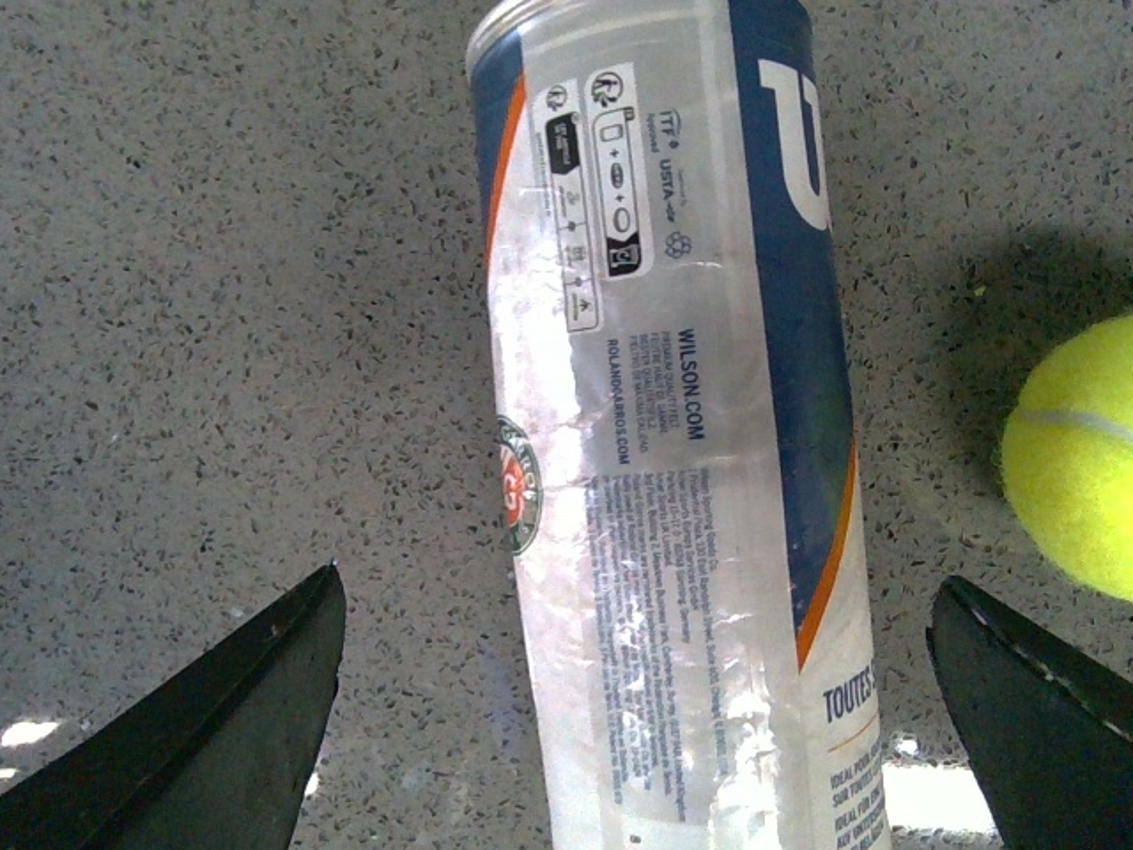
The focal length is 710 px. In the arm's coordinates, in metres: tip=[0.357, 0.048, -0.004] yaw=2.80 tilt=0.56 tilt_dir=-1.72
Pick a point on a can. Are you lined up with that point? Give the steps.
Can: at (678, 455)
Spot straight below the gripper: (628, 558)
Gap right in the picture ≈ 0.009 m
Gap up in the picture ≈ 0.019 m
Picture right, in the arm's axes = (cos(yaw), sin(yaw)) = (cos(2.80), sin(2.80)) = (-0.942, 0.335)
Picture up, in the arm's axes = (-sin(yaw), cos(yaw)) = (-0.335, -0.942)
Move = gap right · picture right + gap up · picture up = 0.009 · (-0.942, 0.335) + 0.019 · (-0.335, -0.942) = (-0.015, -0.015) m
New position = tip + move = (0.357, 0.048) + (-0.015, -0.015) = (0.342, 0.033) m
Length of the move = √((-0.015)² + (-0.015)²) = 0.021 m
Lined up (within 0.02 m)? 0.021 ≥ 0.02, so no
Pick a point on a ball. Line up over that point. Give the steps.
Ball: at (1068, 434)
Spot straight below the gripper: (628, 558)
Gap right in the picture ≈ 0.094 m
Gap up in the picture ≈ 0.025 m
Picture right, in the arm's axes = (cos(yaw), sin(yaw)) = (cos(2.80), sin(2.80)) = (-0.942, 0.335)
Picture up, in the arm's axes = (-sin(yaw), cos(yaw)) = (-0.335, -0.942)
Move = gap right · picture right + gap up · picture up = 0.094 · (-0.942, 0.335) + 0.025 · (-0.335, -0.942) = (-0.097, 0.008) m
New position = tip + move = (0.357, 0.048) + (-0.097, 0.008) = (0.260, 0.056) m
Length of the move = √((-0.097)² + 0.008²) = 0.097 m
Lined up before moving (within 0.02 m)? 0.097 ≥ 0.02, so no
